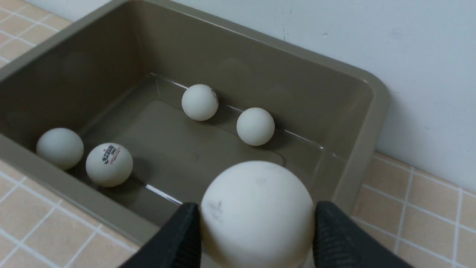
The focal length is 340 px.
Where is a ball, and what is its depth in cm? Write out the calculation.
Position in the image: (257, 207)
Endpoints: (200, 214), (313, 214)
Apparent span = 313 - 200 = 113 px
Real span ≈ 3.7 cm
Depth = focal length * real span / apparent span = 340 * 3.7 / 113 = 11.1 cm
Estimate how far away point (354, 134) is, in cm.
29.4
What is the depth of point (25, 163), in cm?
22.7
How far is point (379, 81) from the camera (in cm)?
29.7
